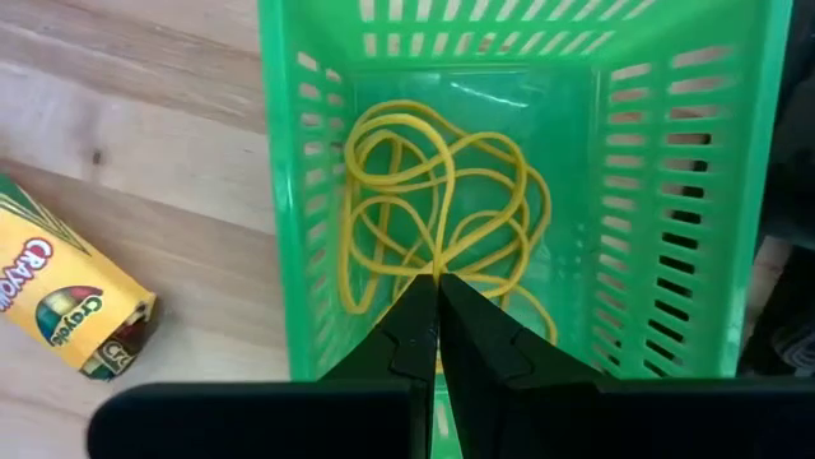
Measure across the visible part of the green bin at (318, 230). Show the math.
Real size ≈ 11.3 cm
Edge pixels: (273, 189), (762, 189)
Apparent size = 762 - 273 = 489 px
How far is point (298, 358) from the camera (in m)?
0.100
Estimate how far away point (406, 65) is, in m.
0.136
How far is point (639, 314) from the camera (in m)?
0.134
